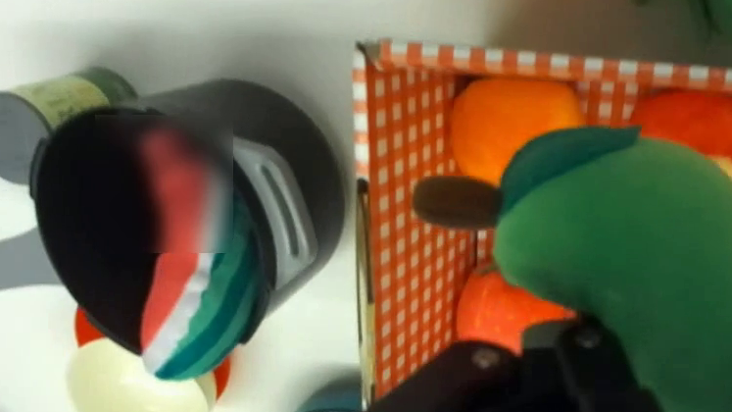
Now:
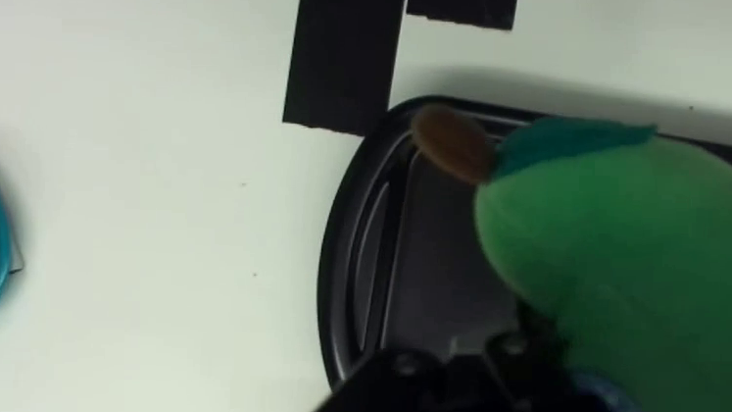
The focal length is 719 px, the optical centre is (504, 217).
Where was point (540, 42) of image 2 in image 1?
out of view
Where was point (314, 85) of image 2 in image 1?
out of view
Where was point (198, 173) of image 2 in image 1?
out of view
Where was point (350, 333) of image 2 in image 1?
out of view
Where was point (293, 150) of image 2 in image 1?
out of view
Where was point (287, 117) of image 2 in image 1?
out of view
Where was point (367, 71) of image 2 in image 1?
out of view
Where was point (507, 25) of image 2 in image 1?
out of view
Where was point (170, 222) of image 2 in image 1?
out of view
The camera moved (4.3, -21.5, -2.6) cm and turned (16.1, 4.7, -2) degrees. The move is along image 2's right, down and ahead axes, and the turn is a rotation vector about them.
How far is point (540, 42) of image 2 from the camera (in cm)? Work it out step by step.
In image 1: out of view, so can't triangulate
Depth by eye: about 32.3 cm
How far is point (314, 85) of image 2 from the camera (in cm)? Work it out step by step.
In image 1: out of view, so can't triangulate
Depth by eye: about 33.9 cm
